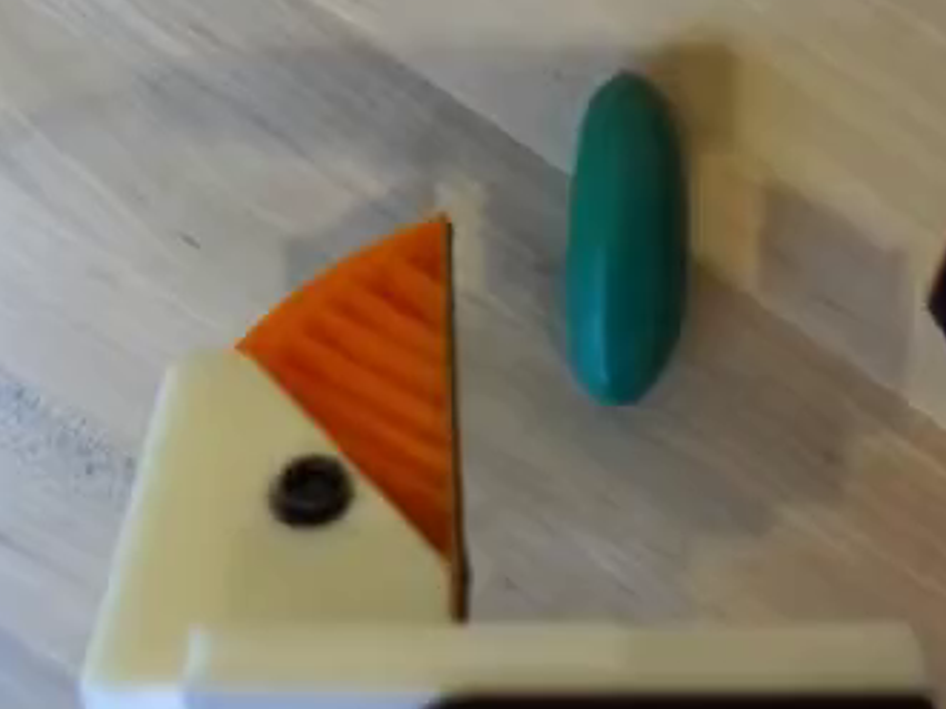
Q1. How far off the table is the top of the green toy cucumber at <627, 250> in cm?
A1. 3.3 cm

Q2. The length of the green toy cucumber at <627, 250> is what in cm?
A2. 9.1 cm

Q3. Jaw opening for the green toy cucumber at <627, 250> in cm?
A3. 3.2 cm

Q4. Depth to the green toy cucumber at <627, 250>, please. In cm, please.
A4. 28.0 cm

